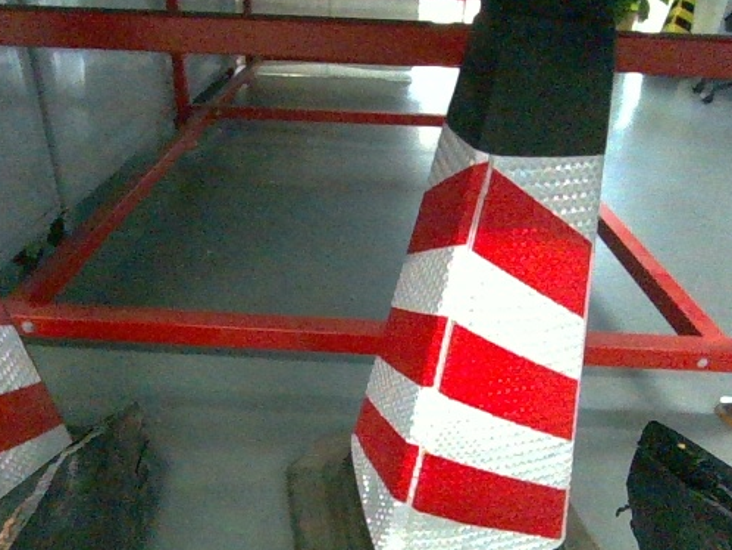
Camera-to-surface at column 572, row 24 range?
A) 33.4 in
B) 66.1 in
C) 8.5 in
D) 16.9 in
D
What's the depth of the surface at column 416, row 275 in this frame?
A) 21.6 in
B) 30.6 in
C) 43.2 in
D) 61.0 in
A
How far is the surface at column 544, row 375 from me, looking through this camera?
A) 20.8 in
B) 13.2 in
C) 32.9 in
A
